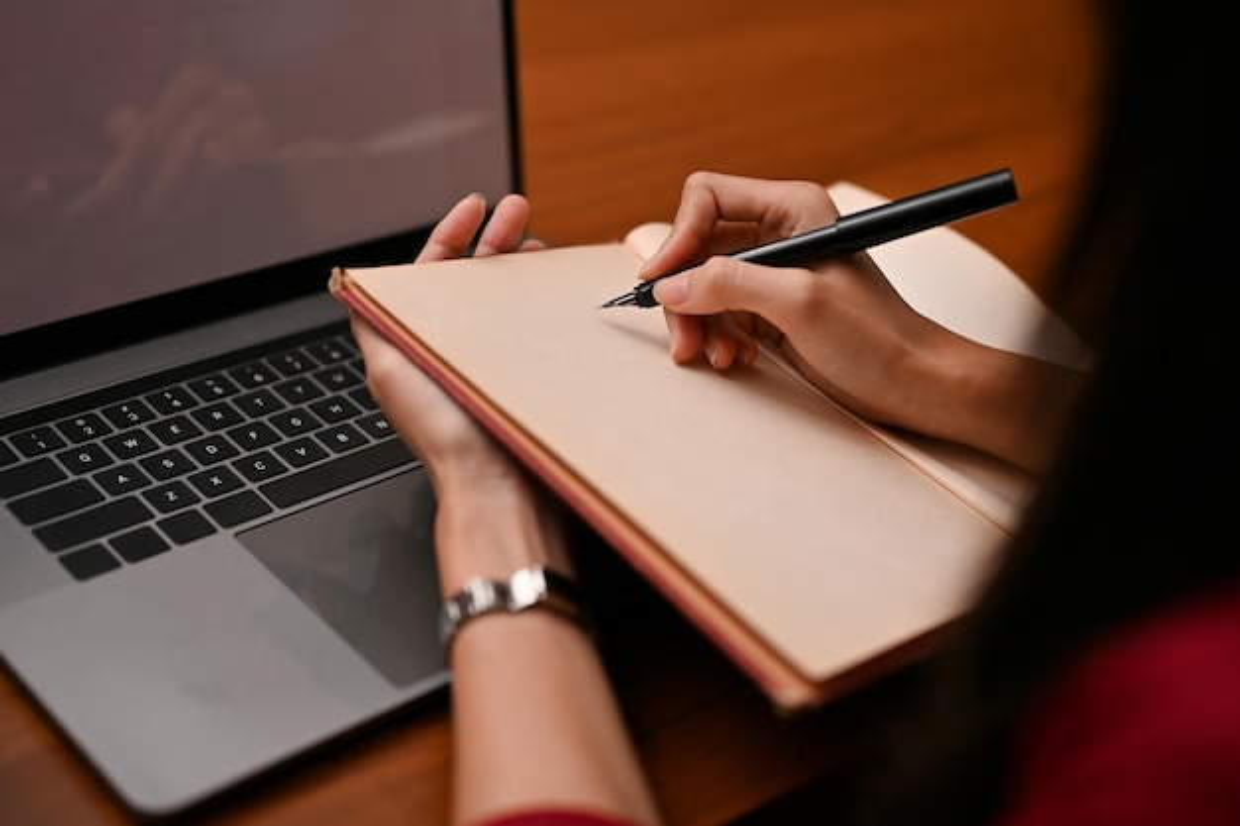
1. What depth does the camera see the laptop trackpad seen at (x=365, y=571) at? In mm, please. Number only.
703
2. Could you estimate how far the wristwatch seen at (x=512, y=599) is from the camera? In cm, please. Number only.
67.1
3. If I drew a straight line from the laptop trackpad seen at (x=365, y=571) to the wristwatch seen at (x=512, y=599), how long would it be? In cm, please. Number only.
6.0
